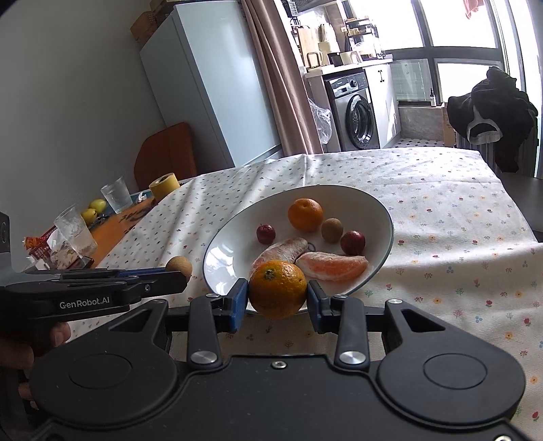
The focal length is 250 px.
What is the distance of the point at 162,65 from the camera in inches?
40.10

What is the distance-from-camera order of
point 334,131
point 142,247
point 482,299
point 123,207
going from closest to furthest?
1. point 482,299
2. point 142,247
3. point 123,207
4. point 334,131

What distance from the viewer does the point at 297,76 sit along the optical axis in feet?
3.902

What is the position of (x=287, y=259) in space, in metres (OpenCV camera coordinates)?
(0.010, 0.037, 0.267)

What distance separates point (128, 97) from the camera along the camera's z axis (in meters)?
1.132

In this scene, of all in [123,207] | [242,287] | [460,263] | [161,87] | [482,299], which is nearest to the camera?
[242,287]

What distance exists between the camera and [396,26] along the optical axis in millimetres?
1843

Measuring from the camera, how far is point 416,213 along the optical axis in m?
0.288

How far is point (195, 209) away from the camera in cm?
49.1

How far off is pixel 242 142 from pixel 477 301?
1135 millimetres

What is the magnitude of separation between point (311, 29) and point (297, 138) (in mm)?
920

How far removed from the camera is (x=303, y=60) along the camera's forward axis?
56.87 inches

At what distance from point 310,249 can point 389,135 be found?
241.8 cm

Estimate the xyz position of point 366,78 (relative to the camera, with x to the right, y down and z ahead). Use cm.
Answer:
(73.6, -121.4, 178.1)

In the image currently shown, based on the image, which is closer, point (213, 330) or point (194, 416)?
point (194, 416)

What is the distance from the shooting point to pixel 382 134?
2.129 meters

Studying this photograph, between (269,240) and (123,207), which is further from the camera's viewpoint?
(123,207)

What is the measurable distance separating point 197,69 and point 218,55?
13.5 centimetres

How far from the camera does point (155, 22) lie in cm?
87.2

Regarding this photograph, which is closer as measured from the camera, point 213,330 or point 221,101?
point 213,330

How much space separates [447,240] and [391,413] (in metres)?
0.255

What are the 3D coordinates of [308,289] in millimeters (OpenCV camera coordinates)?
(15, 33, 126)

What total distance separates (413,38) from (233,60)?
6.999ft
